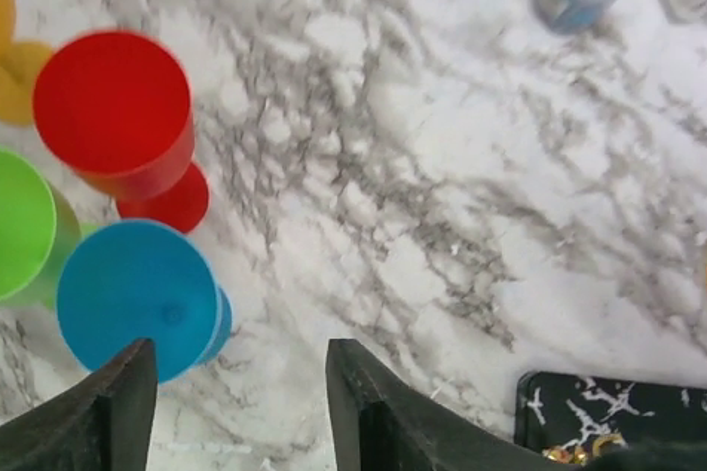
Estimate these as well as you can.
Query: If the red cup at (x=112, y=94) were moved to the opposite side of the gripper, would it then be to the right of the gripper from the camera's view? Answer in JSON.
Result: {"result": "yes"}
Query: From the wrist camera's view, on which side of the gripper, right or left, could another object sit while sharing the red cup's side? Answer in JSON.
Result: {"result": "left"}
